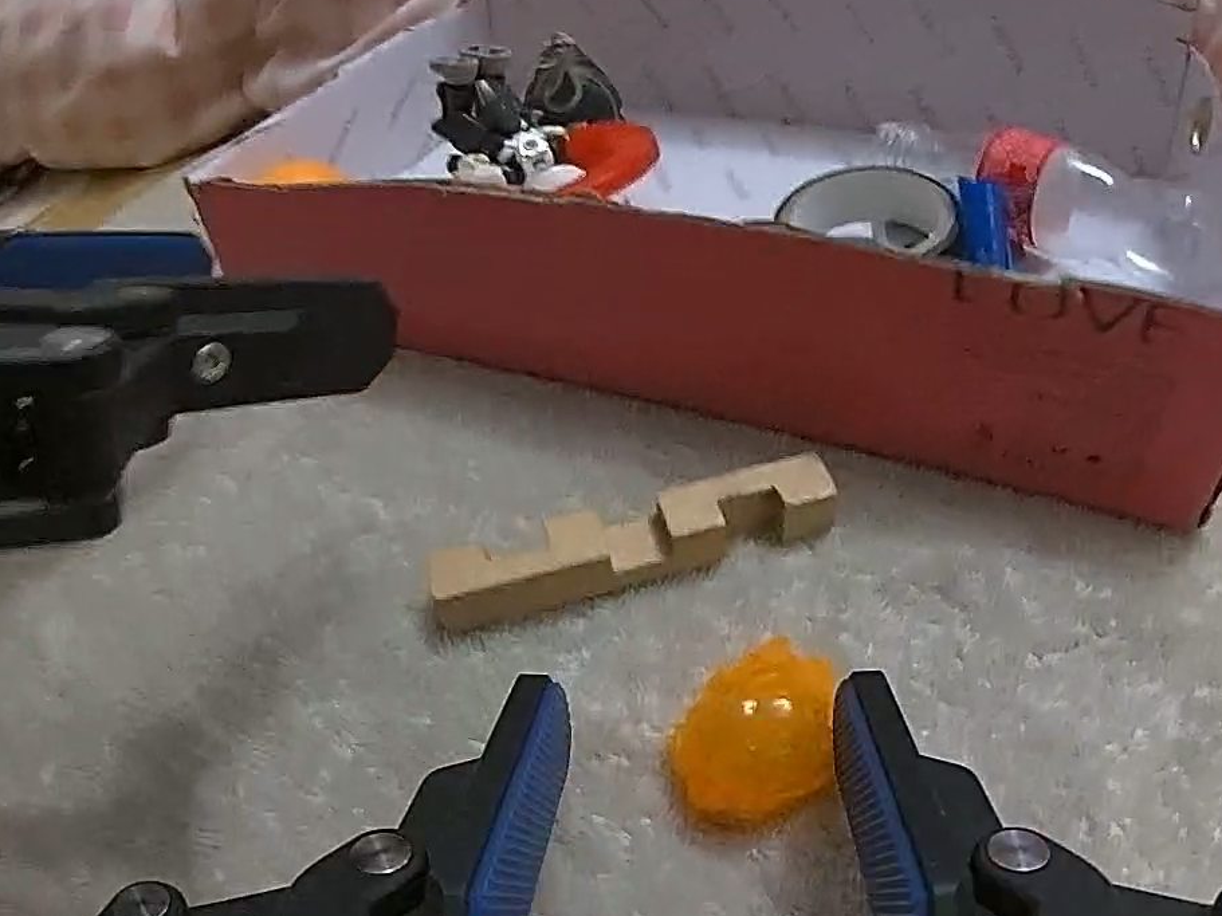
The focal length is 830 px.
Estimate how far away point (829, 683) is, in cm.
12.7
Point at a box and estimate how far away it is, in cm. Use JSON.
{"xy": [759, 34], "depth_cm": 27.0}
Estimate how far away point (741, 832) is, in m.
0.12
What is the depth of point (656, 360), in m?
0.18
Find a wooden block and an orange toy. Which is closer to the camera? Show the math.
Wooden block: pixel (789, 499), depth: about 15.0 cm
Orange toy: pixel (753, 742), depth: about 11.7 cm
Depths: 11.7 < 15.0
Closer: orange toy
